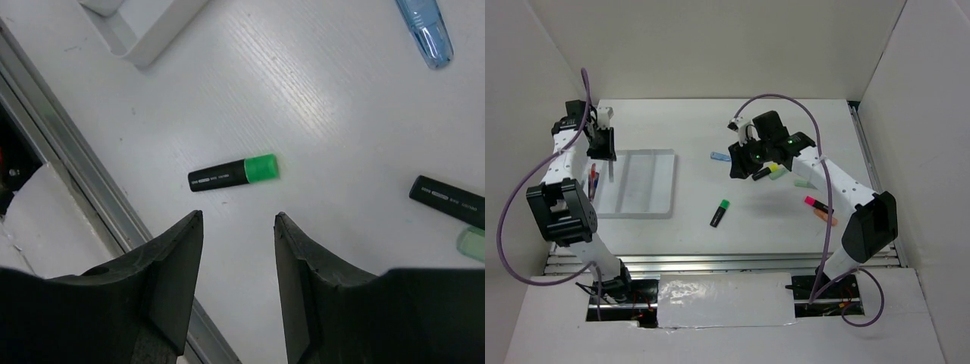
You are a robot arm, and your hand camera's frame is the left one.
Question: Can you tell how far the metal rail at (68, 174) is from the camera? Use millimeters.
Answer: 415 millimeters.

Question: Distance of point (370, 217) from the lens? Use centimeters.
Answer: 30 centimeters.

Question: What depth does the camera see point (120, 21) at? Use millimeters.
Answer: 361 millimeters.

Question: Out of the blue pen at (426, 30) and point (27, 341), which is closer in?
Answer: Point (27, 341).

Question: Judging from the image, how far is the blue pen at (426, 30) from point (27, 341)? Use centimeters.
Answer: 33 centimeters.

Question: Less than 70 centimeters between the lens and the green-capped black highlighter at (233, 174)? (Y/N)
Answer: Y.

